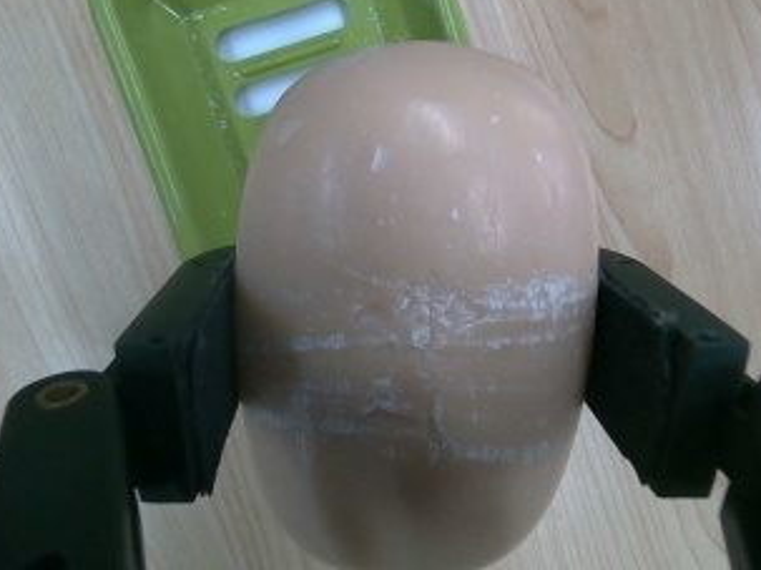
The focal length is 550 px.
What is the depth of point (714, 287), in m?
0.196
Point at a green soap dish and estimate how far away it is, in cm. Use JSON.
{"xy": [214, 33], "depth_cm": 17.0}
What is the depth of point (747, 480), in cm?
6.8
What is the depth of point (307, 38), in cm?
17.3
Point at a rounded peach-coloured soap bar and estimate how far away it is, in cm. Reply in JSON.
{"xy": [418, 244], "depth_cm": 7.4}
